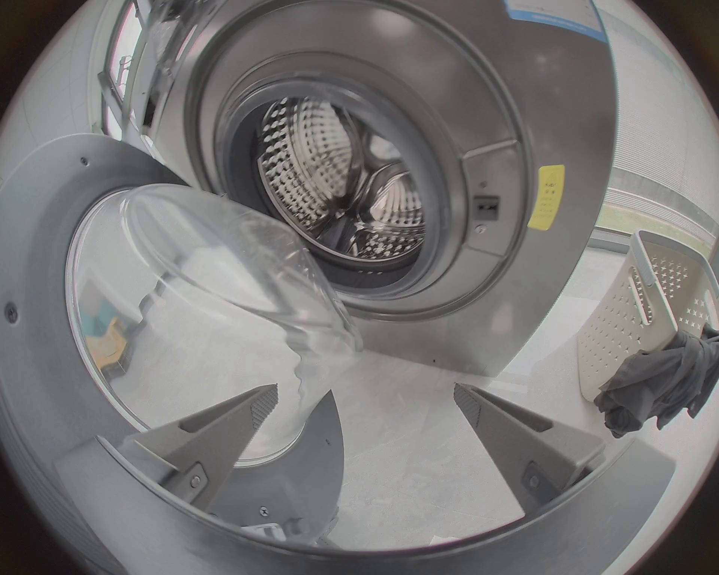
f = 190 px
1. What's the range from the camera to point [419, 271]?
22.8 centimeters.
2. Distance of point [362, 279] from the lens?
34.7 centimeters.
3. So how much further back is point [391, 196] than point [445, 227], then?
29.0 centimeters.
